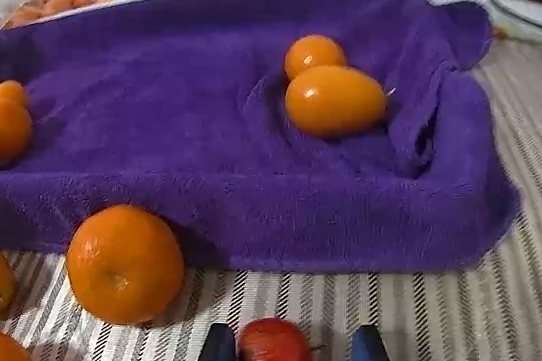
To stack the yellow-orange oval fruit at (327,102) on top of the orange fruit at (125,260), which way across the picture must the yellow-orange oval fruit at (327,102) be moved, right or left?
left
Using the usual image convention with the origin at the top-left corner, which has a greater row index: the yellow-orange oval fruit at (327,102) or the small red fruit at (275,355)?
the small red fruit
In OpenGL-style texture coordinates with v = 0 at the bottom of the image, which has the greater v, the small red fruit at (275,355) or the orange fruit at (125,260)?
the orange fruit
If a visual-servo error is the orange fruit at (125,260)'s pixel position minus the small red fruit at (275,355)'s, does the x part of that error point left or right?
left
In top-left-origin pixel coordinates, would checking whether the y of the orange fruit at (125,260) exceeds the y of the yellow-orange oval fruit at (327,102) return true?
yes
